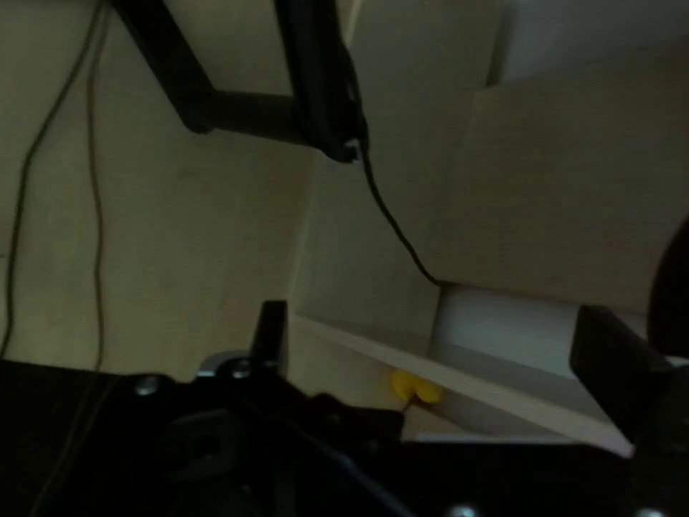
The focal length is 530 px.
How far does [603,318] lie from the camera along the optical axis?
144 millimetres

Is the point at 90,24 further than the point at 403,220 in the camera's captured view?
No

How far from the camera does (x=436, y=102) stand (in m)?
0.772

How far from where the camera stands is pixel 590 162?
0.629 metres

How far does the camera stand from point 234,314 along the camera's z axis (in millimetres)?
659

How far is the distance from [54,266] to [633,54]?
685 mm

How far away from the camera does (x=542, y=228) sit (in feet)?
2.177

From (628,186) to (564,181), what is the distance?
0.262 feet

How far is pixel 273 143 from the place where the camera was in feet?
2.197

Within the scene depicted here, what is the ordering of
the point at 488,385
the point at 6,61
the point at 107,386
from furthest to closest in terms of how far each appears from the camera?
1. the point at 107,386
2. the point at 6,61
3. the point at 488,385

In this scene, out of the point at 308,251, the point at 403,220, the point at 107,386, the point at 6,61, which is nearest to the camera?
the point at 6,61

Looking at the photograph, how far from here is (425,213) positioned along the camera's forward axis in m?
0.780

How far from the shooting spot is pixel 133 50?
1.886ft

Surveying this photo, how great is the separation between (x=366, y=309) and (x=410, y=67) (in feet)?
1.135

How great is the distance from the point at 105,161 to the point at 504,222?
0.497m

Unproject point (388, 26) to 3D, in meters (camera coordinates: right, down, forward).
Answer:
(0.060, -0.318, 0.723)

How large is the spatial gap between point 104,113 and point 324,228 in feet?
0.958

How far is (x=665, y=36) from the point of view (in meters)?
0.639

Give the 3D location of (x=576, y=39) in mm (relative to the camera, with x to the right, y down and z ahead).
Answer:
(323, -305, 738)

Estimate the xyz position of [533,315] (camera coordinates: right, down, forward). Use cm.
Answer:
(24.7, 7.5, 69.2)

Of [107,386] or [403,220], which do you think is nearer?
[107,386]

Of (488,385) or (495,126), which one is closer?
(488,385)

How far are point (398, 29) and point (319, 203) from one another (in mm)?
269
